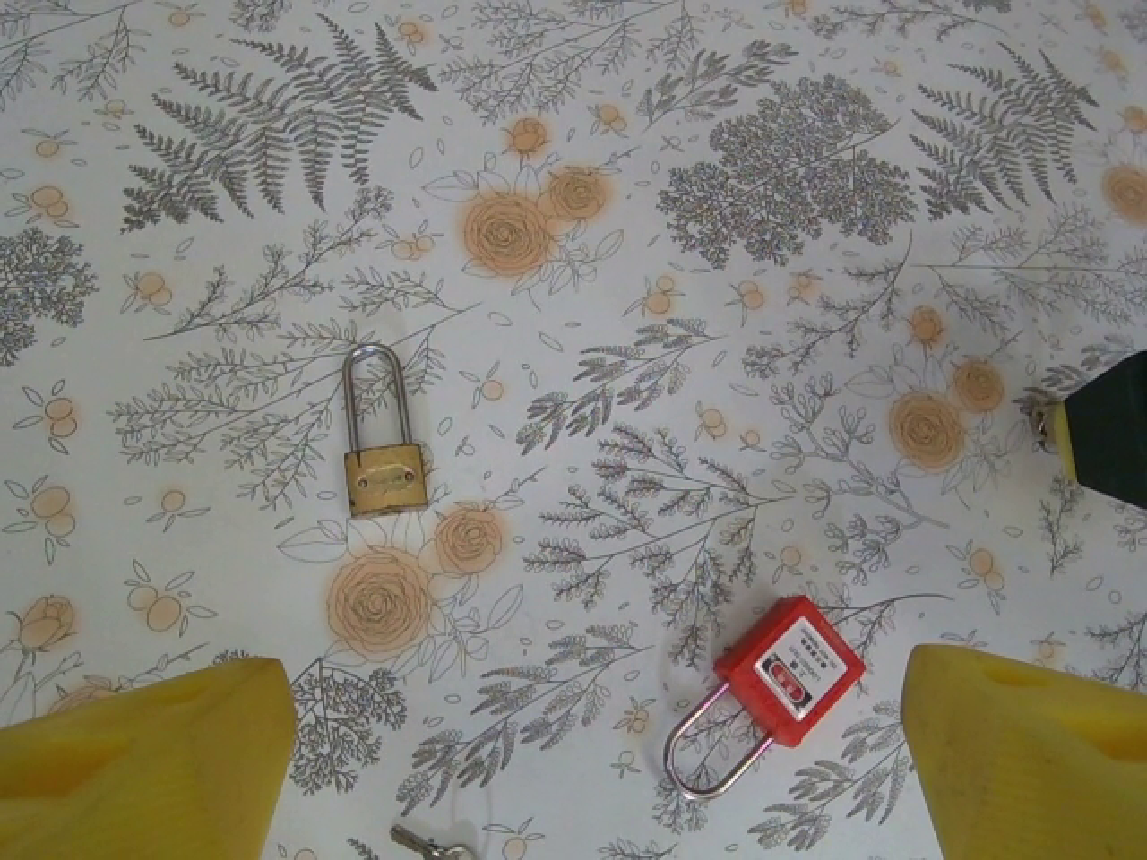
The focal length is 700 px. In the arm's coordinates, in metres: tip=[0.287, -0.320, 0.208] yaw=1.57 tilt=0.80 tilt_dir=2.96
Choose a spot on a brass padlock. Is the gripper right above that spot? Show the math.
Brass padlock: at (384, 481)
Where the gripper would land: (499, 676)
Gap right in the image: about -0.048 m
Gap up in the image: about 0.073 m
Image right, in the arm's axes = (cos(yaw), sin(yaw)) = (cos(1.57), sin(1.57)) = (0.001, 1.000)
Image up, in the arm's axes = (-sin(yaw), cos(yaw)) = (-1.000, 0.001)
Move = gap right * image right + gap up * image up = -0.048 * (0.001, 1.000) + 0.073 * (-1.000, 0.001) = (-0.073, -0.048) m
Goal = tip + move = (0.287, -0.320) + (-0.073, -0.048) = (0.214, -0.368) m
Distance to move = sqrt((-0.073)^2 + (-0.048)^2) = 0.087 m
Lined up (within 0.02 m)? 0.087 >= 0.02, so no
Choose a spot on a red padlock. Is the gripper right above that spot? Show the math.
Red padlock: at (787, 674)
Where the gripper would land: (499, 676)
Gap right in the image: about 0.110 m
Gap up in the image: about -0.001 m
Image right, in the arm's axes = (cos(yaw), sin(yaw)) = (cos(1.57), sin(1.57)) = (0.001, 1.000)
Image up, in the arm's axes = (-sin(yaw), cos(yaw)) = (-1.000, 0.001)
Move = gap right * image right + gap up * image up = 0.110 * (0.001, 1.000) + (-0.001) * (-1.000, 0.001) = (0.001, 0.110) m
Goal = tip + move = (0.287, -0.320) + (0.001, 0.110) = (0.288, -0.210) m
Distance to move = sqrt(0.001^2 + 0.110^2) = 0.110 m
Lined up (within 0.02 m)? 0.110 >= 0.02, so no
